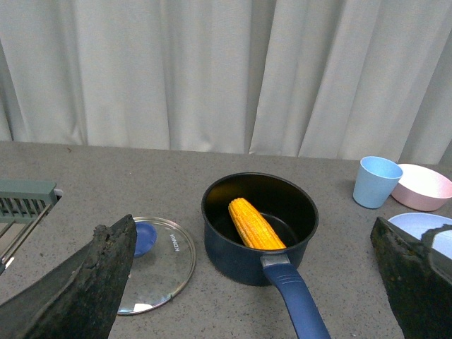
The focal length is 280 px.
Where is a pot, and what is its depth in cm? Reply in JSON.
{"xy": [234, 247], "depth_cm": 35.3}
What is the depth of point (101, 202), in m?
0.530
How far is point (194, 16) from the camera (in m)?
0.544
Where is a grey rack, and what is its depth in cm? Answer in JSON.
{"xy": [25, 200], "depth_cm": 55.5}
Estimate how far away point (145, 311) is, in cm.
35.4
